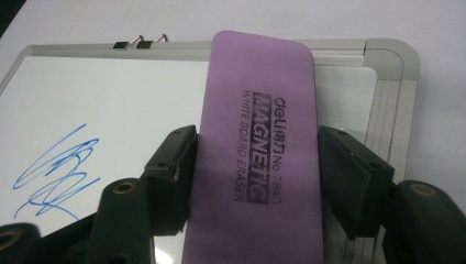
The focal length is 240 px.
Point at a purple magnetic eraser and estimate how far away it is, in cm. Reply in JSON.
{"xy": [254, 222], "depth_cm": 8.1}
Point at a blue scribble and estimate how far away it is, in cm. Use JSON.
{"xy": [67, 185], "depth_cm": 19.1}
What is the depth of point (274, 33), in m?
0.175
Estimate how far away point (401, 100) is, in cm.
11.4
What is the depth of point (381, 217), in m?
0.068
